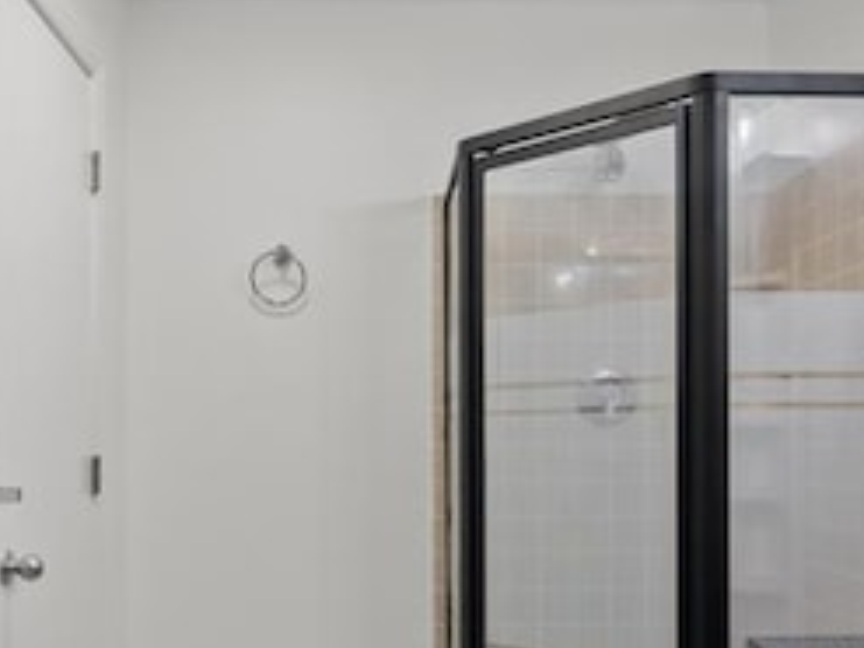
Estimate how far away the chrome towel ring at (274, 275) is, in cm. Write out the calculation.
Edge pixels: (277, 243), (277, 315)
Real size ≈ 20.3 cm
Apparent size = 315 - 243 = 72 px
Focal length ≈ 1000 px
Depth = focal length * real size / apparent size = 1000 * 20.3 / 72 = 281.9 cm
